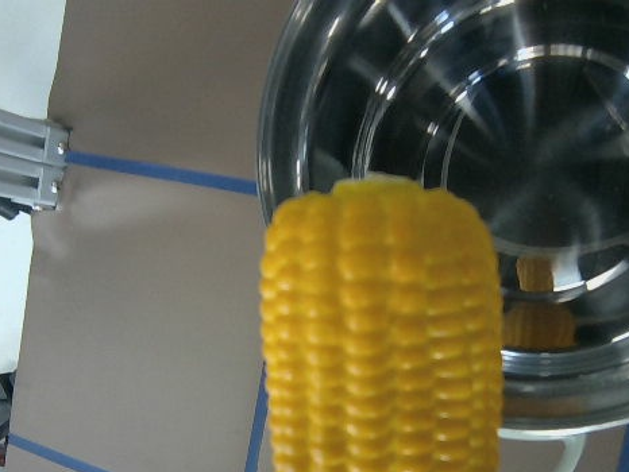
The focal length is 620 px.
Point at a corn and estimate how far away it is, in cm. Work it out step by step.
Location: (381, 283)
Edge pixels: (270, 416), (499, 411)
Apparent size = sqrt((499 - 270)**2 + (416 - 411)**2) = 229 px
True size ~ 4.5 cm
Distance = focal length * true size / apparent size = 620 * 4.5 / 229 = 12.2 cm
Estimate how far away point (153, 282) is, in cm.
47.5
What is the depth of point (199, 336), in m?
0.461
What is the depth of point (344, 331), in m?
0.112
